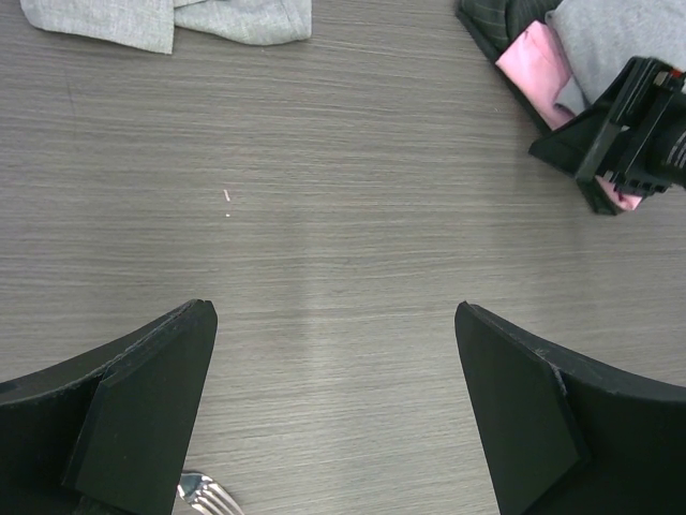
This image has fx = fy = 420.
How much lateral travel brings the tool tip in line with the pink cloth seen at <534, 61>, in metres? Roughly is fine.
0.20 m right.
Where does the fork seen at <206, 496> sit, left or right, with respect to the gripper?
Left.
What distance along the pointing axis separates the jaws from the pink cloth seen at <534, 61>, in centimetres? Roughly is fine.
34 cm.
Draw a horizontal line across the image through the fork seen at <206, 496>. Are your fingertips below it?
No.
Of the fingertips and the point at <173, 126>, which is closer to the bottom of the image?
The fingertips.
